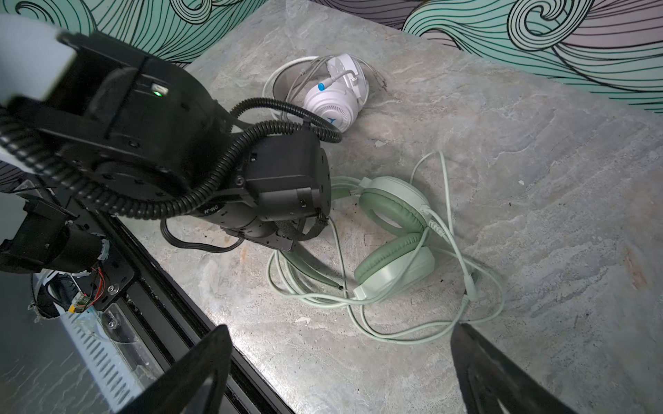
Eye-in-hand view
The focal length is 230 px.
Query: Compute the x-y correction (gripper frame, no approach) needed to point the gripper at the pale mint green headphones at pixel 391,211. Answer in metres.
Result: right: 0.072 metres / down: 0.065 metres
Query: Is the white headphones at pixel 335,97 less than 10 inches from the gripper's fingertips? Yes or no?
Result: no
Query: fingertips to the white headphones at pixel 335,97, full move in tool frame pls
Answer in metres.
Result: left: 0.004 metres / up: 0.061 metres / forward: 0.363 metres
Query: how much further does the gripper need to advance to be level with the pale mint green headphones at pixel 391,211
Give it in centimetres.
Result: approx. 21.8 centimetres
